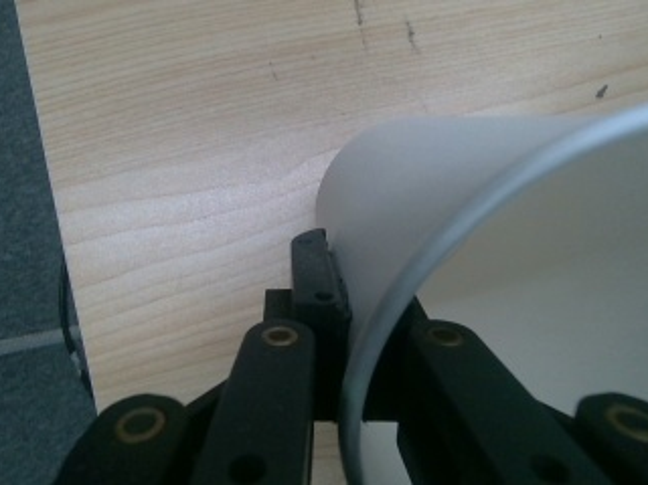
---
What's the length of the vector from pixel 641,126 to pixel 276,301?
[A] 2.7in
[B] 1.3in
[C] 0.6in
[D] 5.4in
[A] 2.7in

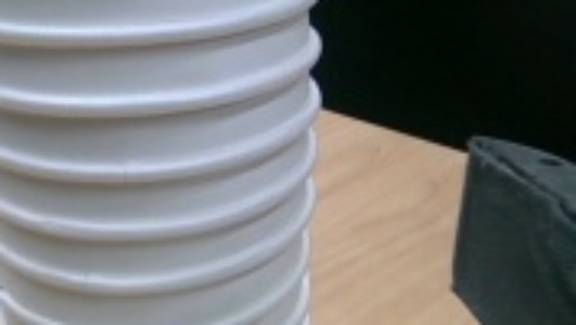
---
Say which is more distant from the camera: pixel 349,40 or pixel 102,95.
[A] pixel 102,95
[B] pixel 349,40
[B] pixel 349,40

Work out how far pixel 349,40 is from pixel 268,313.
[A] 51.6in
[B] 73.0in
[A] 51.6in

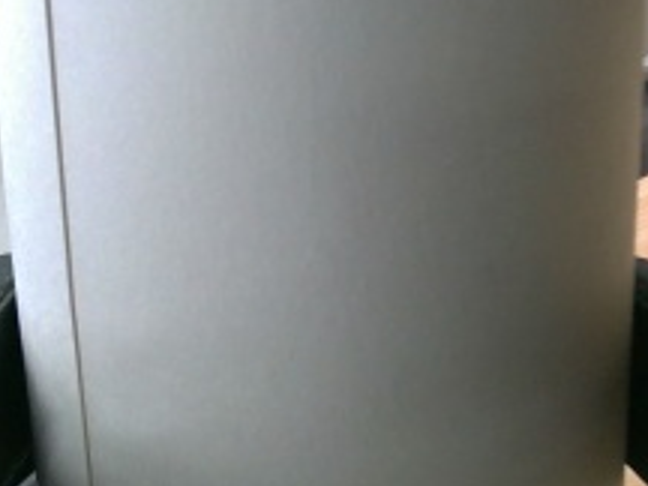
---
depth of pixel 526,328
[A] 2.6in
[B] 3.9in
[A] 2.6in

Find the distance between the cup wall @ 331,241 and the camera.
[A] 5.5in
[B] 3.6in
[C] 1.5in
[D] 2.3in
[D] 2.3in

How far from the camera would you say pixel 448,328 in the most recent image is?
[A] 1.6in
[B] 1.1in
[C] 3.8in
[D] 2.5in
[D] 2.5in

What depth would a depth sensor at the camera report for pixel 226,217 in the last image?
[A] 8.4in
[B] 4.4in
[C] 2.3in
[C] 2.3in

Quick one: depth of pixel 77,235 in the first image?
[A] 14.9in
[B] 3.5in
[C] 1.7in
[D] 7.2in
[D] 7.2in

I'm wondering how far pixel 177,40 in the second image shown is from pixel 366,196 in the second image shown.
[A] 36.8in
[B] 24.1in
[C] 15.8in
[C] 15.8in

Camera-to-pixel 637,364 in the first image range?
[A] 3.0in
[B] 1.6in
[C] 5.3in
[C] 5.3in

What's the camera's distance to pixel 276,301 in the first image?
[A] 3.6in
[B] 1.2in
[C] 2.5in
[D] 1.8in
[A] 3.6in

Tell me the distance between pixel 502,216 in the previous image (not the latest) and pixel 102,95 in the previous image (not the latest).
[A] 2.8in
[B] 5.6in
[A] 2.8in

